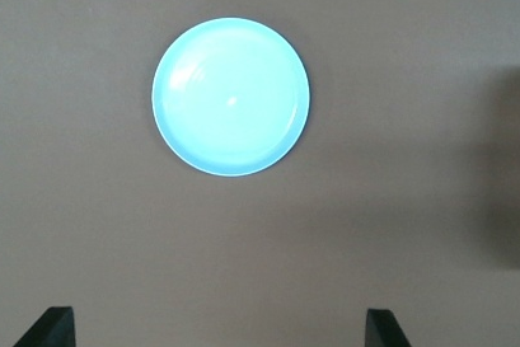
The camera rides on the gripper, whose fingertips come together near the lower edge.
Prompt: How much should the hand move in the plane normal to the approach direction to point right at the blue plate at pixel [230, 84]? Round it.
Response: 1 centimetre left and 10 centimetres up.

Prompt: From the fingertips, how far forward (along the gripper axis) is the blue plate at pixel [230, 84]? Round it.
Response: 44 centimetres forward.

